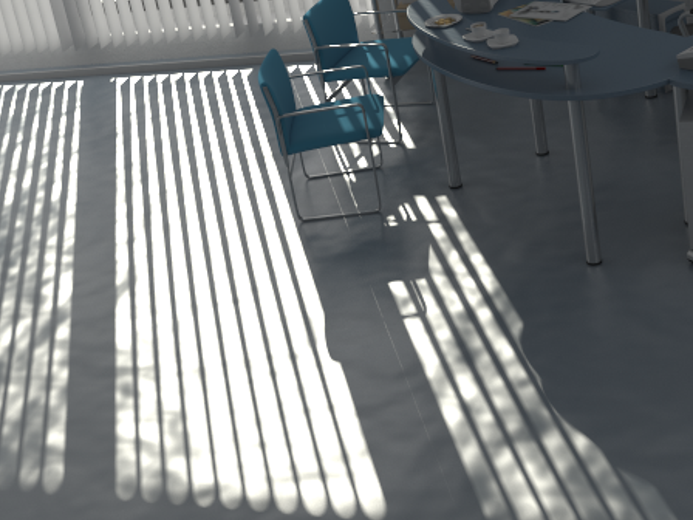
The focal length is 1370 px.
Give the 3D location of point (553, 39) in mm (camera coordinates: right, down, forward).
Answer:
(865, -929, 5828)

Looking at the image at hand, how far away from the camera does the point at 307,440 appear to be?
15.9ft

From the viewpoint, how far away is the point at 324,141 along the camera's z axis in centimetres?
628

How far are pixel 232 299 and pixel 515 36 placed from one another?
5.30ft

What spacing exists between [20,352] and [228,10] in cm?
401

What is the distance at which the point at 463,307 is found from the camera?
550cm

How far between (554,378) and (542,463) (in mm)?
497

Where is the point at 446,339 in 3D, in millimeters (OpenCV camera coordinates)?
(373, 299, 5298)

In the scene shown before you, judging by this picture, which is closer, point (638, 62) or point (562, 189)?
point (638, 62)

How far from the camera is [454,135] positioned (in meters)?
6.39

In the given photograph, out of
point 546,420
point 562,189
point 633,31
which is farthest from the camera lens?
point 562,189

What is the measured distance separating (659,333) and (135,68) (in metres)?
4.86

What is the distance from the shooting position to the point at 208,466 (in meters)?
4.80

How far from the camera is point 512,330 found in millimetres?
5281

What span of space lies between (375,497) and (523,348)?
96 cm

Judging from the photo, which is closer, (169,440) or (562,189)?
(169,440)

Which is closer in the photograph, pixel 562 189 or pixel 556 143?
pixel 562 189

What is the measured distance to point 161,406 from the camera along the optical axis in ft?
17.1

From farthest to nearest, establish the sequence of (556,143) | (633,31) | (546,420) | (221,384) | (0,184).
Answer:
(0,184), (556,143), (633,31), (221,384), (546,420)

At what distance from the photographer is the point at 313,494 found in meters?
4.57

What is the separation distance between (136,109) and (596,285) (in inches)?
148

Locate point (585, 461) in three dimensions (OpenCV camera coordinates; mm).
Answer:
(750, 635, 4499)

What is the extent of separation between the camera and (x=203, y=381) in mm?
5314
